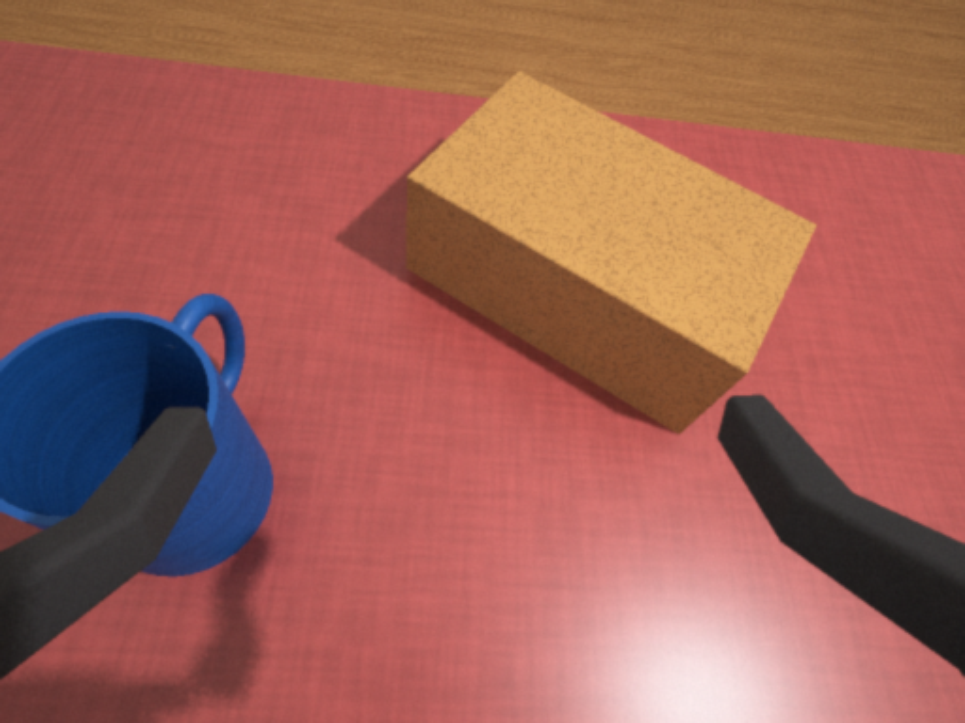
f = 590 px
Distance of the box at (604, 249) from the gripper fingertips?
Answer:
0.223 m
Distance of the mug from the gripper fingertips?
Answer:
0.238 m
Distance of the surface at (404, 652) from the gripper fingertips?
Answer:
0.219 m
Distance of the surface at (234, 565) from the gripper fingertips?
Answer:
0.237 m
